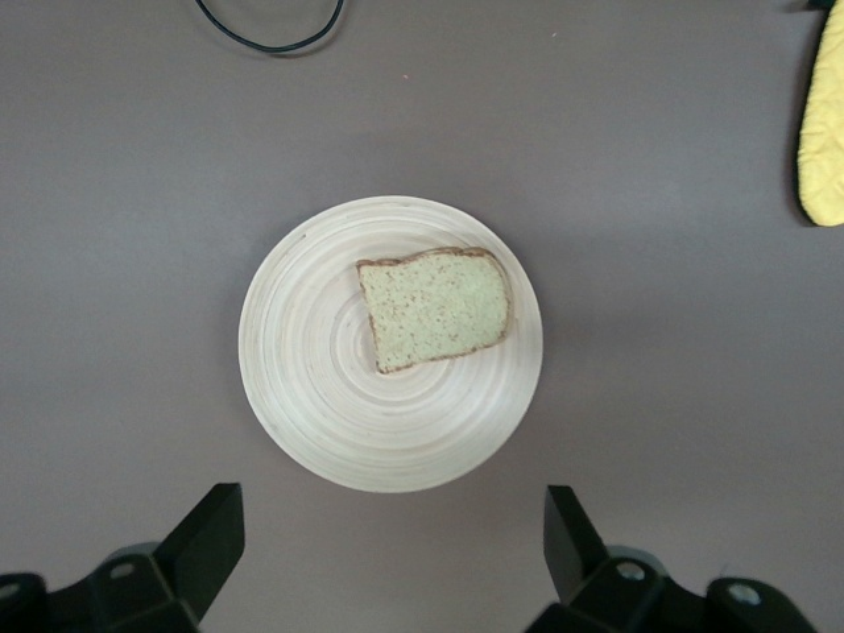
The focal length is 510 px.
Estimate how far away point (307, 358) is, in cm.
52.9
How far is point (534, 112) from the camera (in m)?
0.524
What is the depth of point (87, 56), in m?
0.480
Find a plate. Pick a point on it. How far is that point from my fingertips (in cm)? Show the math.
Where the fingertips would meet: pixel (394, 515), depth ≈ 16.4 cm
Plate: pixel (409, 429), depth ≈ 54.9 cm
Forward = object depth − fingertip depth = 54.9 − 16.4 = 38.5 cm
Right of the fingertips ≈ -0.8 cm
Down from the fingertips ≈ 5.3 cm
Distance = √(forward² + right² + down²) = √(38.5² + (-0.8)² + 5.3²) = 38.9 cm
